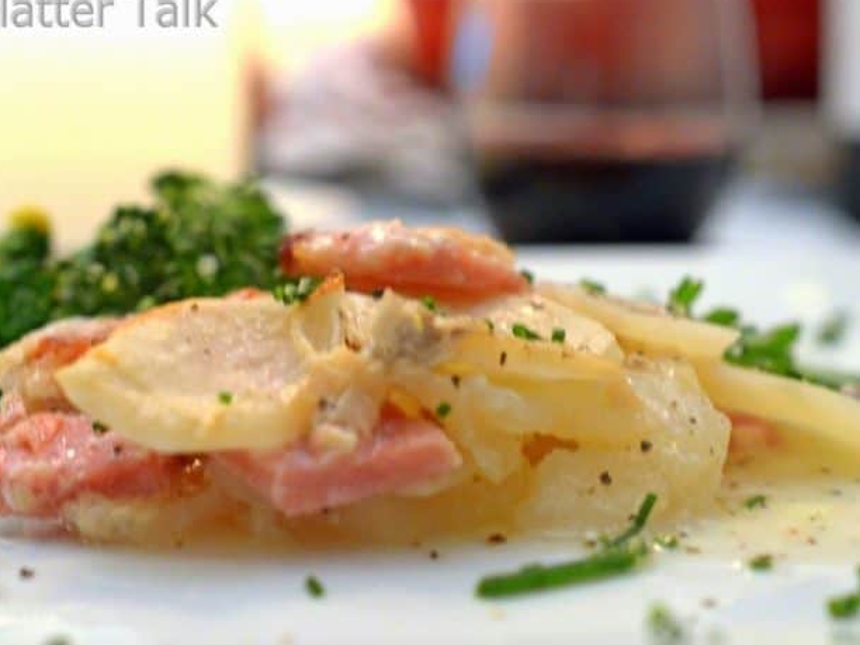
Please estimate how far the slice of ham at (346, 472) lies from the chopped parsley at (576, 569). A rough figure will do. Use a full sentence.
The real-world distance between the slice of ham at (346, 472) and the chopped parsley at (576, 569) is approximately 4cm.
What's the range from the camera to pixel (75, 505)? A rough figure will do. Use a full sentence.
The distance between the camera and pixel (75, 505) comes out to 38cm.
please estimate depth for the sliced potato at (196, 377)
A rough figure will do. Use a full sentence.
The sliced potato at (196, 377) has a depth from the camera of 38cm.
